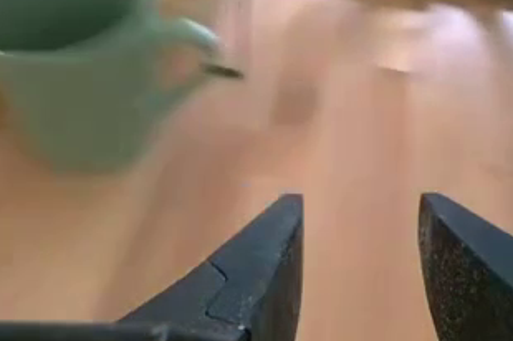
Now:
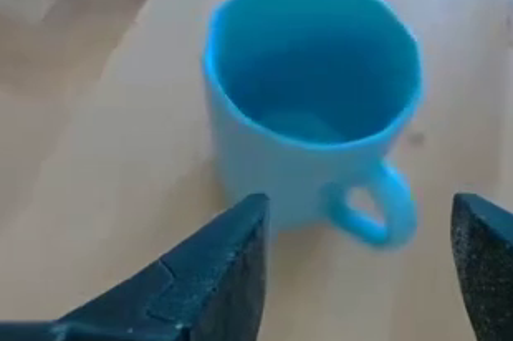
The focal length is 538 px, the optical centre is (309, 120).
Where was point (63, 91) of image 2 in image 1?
[292, 174]
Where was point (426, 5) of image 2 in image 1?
[477, 90]
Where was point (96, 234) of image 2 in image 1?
[341, 249]
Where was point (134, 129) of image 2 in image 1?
[339, 190]
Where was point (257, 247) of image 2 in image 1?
on the gripper
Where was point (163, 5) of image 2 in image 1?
[325, 114]
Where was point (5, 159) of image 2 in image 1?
hidden
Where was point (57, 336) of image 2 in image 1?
on the gripper
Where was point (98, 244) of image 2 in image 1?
[344, 254]
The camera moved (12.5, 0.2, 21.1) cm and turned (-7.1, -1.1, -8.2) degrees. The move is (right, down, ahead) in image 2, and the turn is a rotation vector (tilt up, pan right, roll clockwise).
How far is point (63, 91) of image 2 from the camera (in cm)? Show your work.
In image 1: (292, 174)
Lens distortion: small
Corrected for the turn = (292, 174) rotated by (7.1, 1.1, 8.2) degrees = (300, 105)
Disparity in x = 300 - 63 = 237 px
Pixels from centre = 300 - 309 = -9 px
Depth = (focal length × move right - pixels from centre × move ahead) / disparity = (538 × 12.5 - (-9) × 21.1) / 237 = (6725 - (-189.9)) / 237 = 6914.9 / 237 = 29.2 cm
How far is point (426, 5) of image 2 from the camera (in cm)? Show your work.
In image 1: (477, 90)
Lens distortion: small
Corrected for the turn = (477, 90) rotated by (7.1, 1.1, 8.2) degrees = (498, 48)
Disparity in x = 498 - 426 = 72 px
Pixels from centre = 498 - 309 = 189 px
Depth = (focal length × move right - pixels from centre × move ahead) / disparity = (538 × 12.5 - 189 × 21.1) / 72 = (6725 - 3987.9) / 72 = 2737.1 / 72 = 38.0 cm
